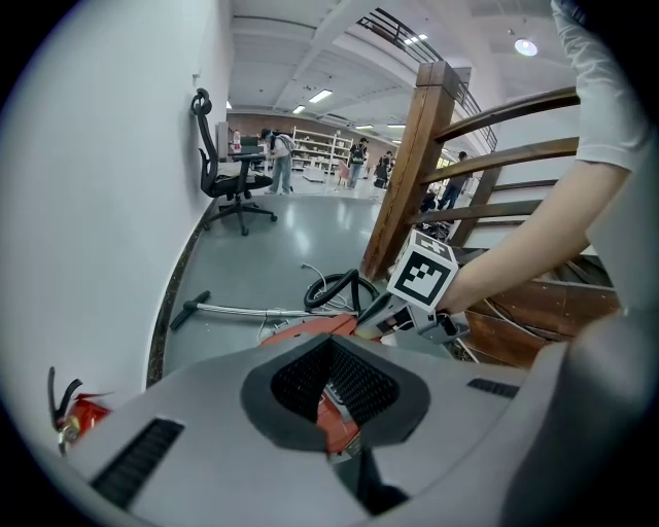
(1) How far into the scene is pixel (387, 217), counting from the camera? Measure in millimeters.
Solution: About 824 mm.
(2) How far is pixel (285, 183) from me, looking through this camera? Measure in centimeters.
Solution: About 293.2 cm.
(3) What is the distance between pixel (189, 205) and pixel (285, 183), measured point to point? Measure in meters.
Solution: About 2.306 m.
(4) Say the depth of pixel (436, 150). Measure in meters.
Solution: About 0.559 m.
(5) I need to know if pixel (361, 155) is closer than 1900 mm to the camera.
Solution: No.
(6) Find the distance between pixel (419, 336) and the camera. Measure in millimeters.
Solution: About 761 mm.
